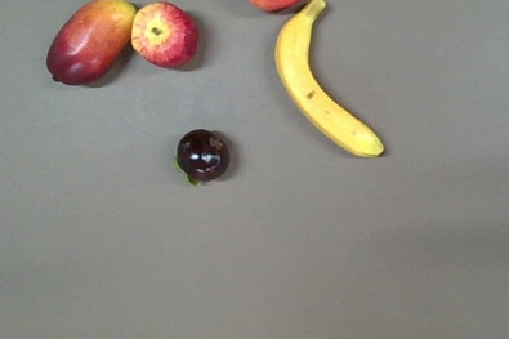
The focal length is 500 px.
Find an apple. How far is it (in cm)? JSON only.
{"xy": [164, 36], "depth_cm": 53.3}
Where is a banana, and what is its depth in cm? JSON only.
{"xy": [309, 94], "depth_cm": 55.8}
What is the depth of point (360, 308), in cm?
62.4
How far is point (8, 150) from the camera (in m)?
0.622
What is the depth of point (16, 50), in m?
0.605
